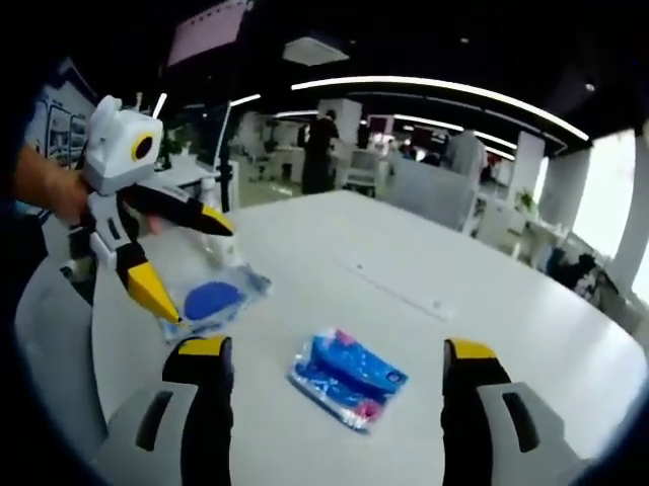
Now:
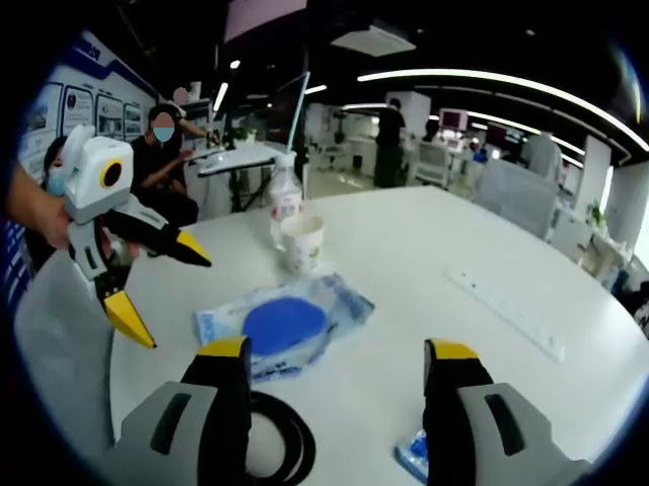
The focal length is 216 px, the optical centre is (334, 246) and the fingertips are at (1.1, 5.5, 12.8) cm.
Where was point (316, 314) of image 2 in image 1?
[232, 291]
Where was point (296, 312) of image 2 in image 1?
[219, 290]
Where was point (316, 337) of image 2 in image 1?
[232, 305]
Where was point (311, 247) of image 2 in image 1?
[227, 246]
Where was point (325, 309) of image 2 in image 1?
[238, 287]
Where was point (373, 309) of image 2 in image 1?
[270, 284]
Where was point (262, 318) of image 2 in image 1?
[197, 296]
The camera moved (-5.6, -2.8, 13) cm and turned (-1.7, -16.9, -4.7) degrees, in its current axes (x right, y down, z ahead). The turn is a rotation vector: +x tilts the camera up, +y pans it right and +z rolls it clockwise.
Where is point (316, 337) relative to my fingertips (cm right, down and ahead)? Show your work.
Match in image 1: (232, 305)
Lens distortion: noticeable, but triangulation still works here
Without the rotation = (232, 305) rotated by (1.7, 16.9, 4.7) degrees = (299, 288)
Parallax in y = 288 - 337 = -49 px
Pixels from centre = 288 - 246 = 42 px
Depth = (focal length * move down - pixels from centre * move ahead) / parallax = (216 * (-2.8) - 42 * 13) / (-49) = (-604.8 - 546) / (-49) = -1150.8 / (-49) = 23.5 cm
Right of the camera: about -2.1 cm
Down from the camera: about 10.6 cm
From the fingertips = (right, down, depth) - fingertips = (-2.1, 10.6, 23.5) - (1.1, 5.5, 12.8) = (-3.2, 5.1, 10.7) cm
Between the fingers? no
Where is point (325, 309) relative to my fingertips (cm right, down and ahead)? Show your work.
Match in image 1: (238, 287)
Lens distortion: small
Without the rotation = (238, 287) rotated by (1.7, 16.9, 4.7) degrees = (305, 273)
Parallax in y = 273 - 309 = -36 px
Pixels from centre = 273 - 246 = 27 px
Depth = (focal length * move down - pixels from centre * move ahead) / parallax = (216 * (-2.8) - 27 * 13) / (-36) = (-604.8 - 351) / (-36) = -955.8 / (-36) = 26.5 cm
Right of the camera: about -1.2 cm
Down from the camera: about 8.0 cm
From the fingertips = (right, down, depth) - fingertips = (-1.2, 8.0, 26.5) - (1.1, 5.5, 12.8) = (-2.3, 2.5, 13.7) cm
Between the fingers? no
